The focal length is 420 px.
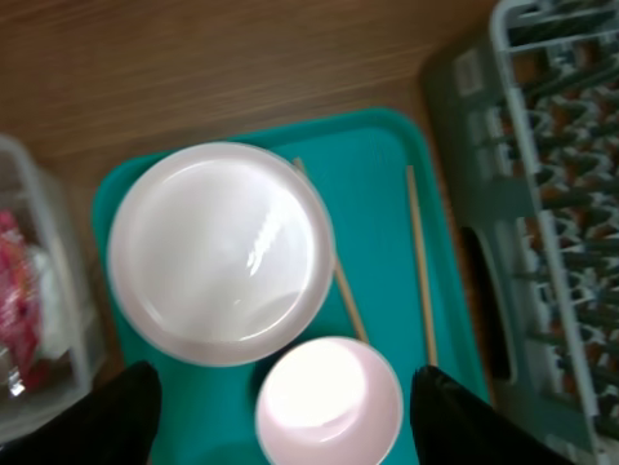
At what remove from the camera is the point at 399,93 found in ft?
1.36

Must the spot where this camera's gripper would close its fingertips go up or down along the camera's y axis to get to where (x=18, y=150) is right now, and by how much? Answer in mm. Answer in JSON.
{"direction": "up", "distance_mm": 85}

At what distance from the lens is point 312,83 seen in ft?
1.30

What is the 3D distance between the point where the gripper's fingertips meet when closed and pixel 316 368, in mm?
277

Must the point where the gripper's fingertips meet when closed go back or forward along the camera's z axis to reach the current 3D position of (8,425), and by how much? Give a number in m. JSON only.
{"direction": "forward", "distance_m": 0.150}

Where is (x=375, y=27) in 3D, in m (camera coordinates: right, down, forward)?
(0.065, -0.200, 0.413)

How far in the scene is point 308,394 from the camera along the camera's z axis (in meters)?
0.36

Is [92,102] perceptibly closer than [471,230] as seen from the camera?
Yes

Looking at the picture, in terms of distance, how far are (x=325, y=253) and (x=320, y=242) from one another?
0.01 meters

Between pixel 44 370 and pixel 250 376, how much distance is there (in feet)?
0.55

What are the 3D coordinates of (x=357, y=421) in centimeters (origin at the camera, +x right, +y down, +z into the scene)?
(4.2, 16.7, 37.0)

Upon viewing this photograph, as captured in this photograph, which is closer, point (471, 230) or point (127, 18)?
point (127, 18)

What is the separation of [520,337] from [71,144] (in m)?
0.43

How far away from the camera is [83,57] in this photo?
35.4 centimetres

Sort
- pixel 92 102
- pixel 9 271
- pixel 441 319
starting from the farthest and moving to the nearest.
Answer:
1. pixel 441 319
2. pixel 92 102
3. pixel 9 271

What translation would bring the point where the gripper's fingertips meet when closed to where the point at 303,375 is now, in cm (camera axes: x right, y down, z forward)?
(0.1, 8.7, 26.0)

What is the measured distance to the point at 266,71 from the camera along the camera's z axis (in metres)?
0.39

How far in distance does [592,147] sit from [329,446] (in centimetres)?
39.0

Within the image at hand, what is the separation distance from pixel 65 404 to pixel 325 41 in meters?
0.37

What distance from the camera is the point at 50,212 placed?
0.26 m

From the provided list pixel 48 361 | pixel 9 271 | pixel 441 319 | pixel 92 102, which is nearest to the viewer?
pixel 9 271

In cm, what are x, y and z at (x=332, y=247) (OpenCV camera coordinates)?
(1.9, 1.3, 37.5)

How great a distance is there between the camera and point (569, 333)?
32.6cm

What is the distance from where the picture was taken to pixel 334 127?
0.39 m

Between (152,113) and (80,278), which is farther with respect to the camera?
(152,113)

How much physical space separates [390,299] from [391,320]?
21mm

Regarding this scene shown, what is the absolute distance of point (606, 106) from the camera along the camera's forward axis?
442 mm
